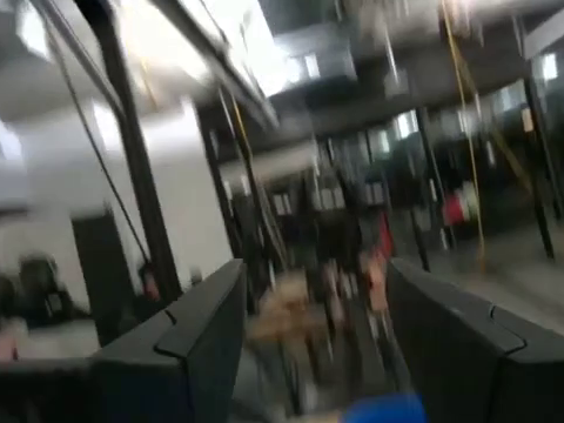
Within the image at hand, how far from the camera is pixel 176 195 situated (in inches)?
125.55

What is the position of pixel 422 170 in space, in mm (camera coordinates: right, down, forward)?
(1649, -476, 4450)

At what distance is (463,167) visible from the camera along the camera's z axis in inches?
173.73

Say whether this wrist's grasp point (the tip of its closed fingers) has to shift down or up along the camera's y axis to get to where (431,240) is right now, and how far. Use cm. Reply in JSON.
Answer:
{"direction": "down", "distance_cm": 32.8}

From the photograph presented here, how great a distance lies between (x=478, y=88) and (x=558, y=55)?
92.9 cm

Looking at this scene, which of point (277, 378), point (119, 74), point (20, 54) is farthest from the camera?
point (20, 54)

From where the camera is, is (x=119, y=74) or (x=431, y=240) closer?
(x=119, y=74)

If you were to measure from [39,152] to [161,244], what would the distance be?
3.482 metres

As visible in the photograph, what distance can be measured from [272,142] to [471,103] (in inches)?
92.20

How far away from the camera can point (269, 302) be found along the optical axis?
2199 mm

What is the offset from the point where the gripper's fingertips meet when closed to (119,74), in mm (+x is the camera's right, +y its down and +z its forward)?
(-341, -294, 663)

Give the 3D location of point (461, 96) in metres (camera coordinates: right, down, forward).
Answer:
(2.052, -1.310, 4.311)

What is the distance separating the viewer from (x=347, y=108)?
4.423m

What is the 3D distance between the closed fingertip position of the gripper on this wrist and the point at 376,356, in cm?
76.1

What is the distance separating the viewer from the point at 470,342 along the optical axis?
0.068 metres

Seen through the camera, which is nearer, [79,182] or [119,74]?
[119,74]

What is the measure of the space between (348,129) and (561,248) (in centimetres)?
283.1

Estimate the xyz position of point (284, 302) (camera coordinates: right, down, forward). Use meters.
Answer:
(0.018, 0.508, 2.144)

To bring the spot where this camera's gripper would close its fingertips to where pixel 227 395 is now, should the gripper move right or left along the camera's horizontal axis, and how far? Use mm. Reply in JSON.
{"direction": "left", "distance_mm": 24}

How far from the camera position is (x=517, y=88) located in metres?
4.251

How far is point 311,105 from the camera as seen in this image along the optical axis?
444.6 centimetres

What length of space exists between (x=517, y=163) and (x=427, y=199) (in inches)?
43.34

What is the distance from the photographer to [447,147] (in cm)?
440.1

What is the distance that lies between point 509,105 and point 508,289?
2100 mm

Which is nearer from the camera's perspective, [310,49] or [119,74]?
[119,74]

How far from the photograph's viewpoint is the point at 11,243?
290.4 centimetres

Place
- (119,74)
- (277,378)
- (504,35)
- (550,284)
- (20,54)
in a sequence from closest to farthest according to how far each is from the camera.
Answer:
(119,74) < (277,378) < (20,54) < (550,284) < (504,35)
